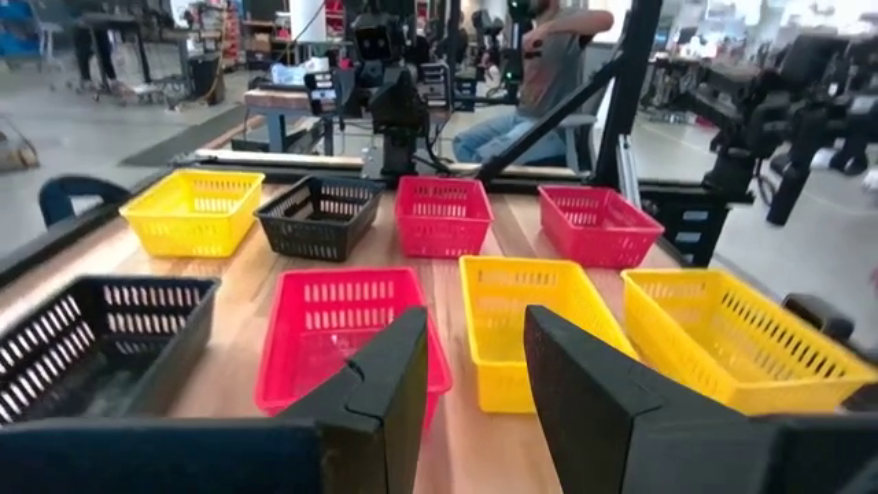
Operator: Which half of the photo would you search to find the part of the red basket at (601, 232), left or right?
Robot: right
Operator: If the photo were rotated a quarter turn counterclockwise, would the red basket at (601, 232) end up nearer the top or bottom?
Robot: top
